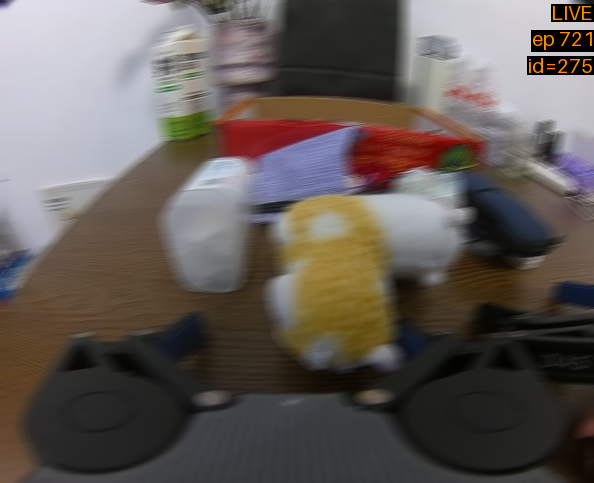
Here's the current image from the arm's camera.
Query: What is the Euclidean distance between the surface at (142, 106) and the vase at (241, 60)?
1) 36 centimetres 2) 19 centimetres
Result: 1
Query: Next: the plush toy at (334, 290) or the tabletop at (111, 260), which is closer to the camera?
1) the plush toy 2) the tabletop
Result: 1
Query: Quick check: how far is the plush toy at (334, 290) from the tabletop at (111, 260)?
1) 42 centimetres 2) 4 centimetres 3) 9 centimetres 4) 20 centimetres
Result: 4
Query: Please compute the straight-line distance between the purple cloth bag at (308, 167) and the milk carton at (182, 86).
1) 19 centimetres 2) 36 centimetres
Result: 2
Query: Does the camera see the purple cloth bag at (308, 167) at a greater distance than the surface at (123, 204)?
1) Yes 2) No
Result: 2
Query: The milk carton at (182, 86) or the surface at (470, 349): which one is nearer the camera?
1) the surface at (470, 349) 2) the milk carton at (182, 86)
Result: 1
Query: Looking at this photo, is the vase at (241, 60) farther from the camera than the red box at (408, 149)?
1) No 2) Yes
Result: 2
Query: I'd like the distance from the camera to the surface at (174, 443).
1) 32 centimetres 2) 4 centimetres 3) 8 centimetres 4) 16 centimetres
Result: 2
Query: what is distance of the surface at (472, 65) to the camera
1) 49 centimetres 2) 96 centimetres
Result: 1
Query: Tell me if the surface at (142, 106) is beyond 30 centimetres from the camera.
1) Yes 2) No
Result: 1
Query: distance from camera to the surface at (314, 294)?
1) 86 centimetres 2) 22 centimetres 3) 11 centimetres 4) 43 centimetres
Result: 3
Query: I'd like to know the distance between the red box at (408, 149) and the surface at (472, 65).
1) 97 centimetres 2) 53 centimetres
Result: 2
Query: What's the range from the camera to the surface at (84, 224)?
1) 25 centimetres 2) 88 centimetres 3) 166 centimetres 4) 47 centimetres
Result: 1
